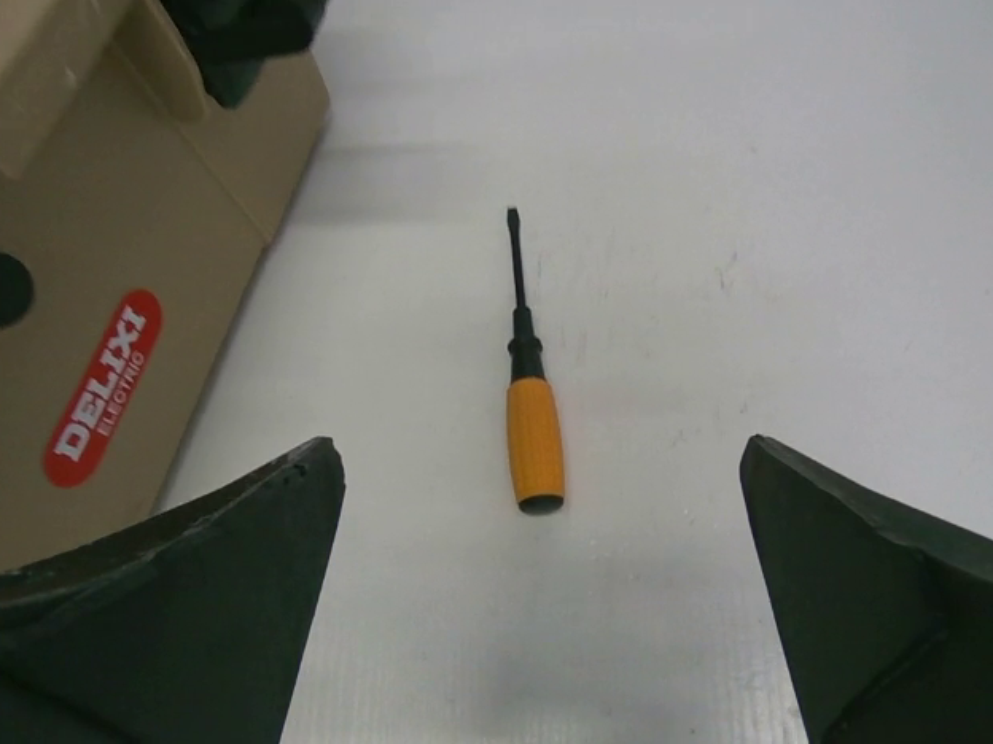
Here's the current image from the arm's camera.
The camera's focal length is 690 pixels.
What's the camera's distance to the orange handle at (532, 410)? Roughly is fine.
284 millimeters
Could you tell me the width of the orange handle at (532, 410)? Roughly is fine.
21 millimeters
Please tell me how long the orange handle at (532, 410) is. Roughly is fine.
55 millimeters
